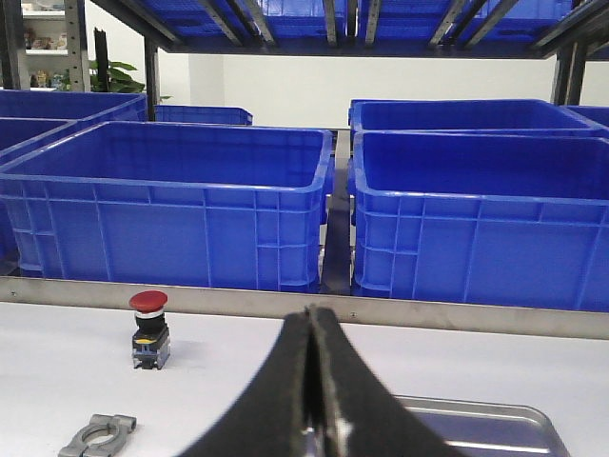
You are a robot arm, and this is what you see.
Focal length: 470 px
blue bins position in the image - (x=180, y=199)
